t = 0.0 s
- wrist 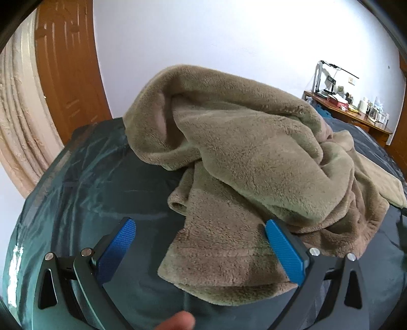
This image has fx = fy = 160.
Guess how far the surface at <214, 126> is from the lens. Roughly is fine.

The distance from the camera to the surface at <214, 126> is 17 cm.

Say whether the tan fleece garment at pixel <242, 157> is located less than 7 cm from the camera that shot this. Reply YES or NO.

NO

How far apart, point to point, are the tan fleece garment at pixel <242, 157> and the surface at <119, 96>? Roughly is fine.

The direct distance between the tan fleece garment at pixel <242, 157> and the surface at <119, 96> works out to 143 cm.

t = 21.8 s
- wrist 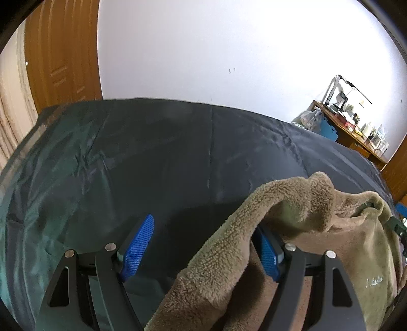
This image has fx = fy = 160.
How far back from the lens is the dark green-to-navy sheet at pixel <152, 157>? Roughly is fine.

The distance from the camera to the dark green-to-navy sheet at pixel <152, 157> is 19 cm.

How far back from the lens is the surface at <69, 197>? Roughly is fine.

The surface at <69, 197> is at a depth of 13 cm.

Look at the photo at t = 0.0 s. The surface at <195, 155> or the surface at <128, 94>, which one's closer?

Of the two, the surface at <128, 94> and the surface at <195, 155>, the one nearest the camera is the surface at <195, 155>.

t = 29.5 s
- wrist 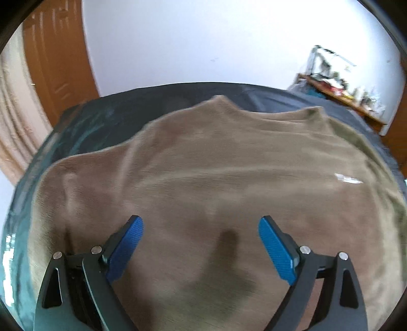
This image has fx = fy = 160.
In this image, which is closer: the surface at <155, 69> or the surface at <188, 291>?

Checking the surface at <155, 69> against the surface at <188, 291>, the one with less depth is the surface at <188, 291>.

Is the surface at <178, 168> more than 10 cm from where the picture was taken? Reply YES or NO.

YES

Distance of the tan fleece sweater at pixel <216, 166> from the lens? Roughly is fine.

The camera is separated from the tan fleece sweater at pixel <216, 166> by 17 cm.

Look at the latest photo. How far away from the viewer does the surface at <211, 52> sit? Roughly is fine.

In camera coordinates, the surface at <211, 52> has a depth of 103 cm.

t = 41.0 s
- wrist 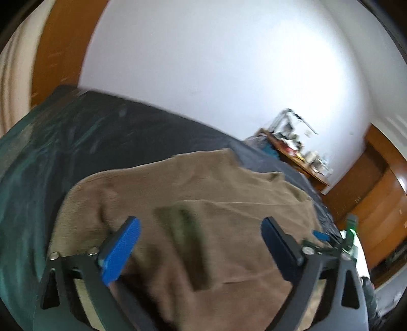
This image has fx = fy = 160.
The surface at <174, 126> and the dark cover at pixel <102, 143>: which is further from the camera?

Between the dark cover at pixel <102, 143> and the surface at <174, 126>, the one that lies farther from the camera is the surface at <174, 126>.

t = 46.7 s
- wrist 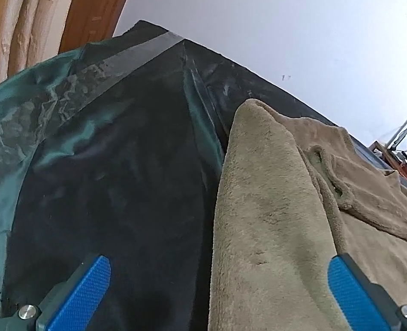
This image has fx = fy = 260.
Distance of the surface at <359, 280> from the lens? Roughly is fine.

The surface at <359, 280> has a depth from the camera of 8 cm.

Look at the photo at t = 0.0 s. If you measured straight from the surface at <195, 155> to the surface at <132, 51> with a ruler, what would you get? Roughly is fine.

The segment joining the surface at <195, 155> and the surface at <132, 51> has a length of 128 cm.

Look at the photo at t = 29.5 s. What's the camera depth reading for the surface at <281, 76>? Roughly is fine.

Along the camera's viewing axis, the surface at <281, 76> is 120 cm out.

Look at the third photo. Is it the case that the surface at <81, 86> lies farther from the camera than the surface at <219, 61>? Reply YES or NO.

NO

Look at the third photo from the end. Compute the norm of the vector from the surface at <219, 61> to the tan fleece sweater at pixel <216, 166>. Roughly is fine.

The vector from the surface at <219, 61> to the tan fleece sweater at pixel <216, 166> has a length of 134 cm.

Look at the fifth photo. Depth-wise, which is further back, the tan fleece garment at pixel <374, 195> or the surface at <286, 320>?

As for the tan fleece garment at pixel <374, 195> and the surface at <286, 320>, the farther away is the tan fleece garment at pixel <374, 195>.

